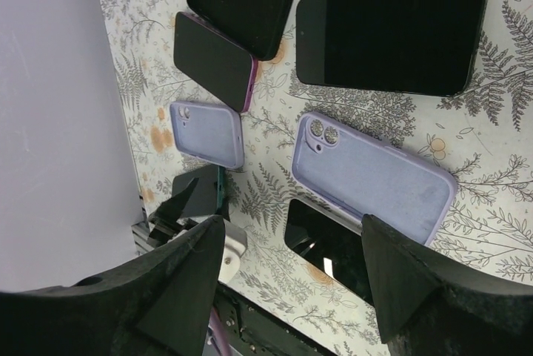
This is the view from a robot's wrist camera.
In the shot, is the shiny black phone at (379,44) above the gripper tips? Yes.
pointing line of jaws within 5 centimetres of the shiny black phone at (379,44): No.
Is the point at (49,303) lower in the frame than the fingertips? Yes.
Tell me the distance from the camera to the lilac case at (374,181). Approx. 27.9 centimetres.
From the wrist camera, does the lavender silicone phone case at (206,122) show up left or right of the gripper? Left.
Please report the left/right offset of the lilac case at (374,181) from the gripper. 7.1 centimetres right.
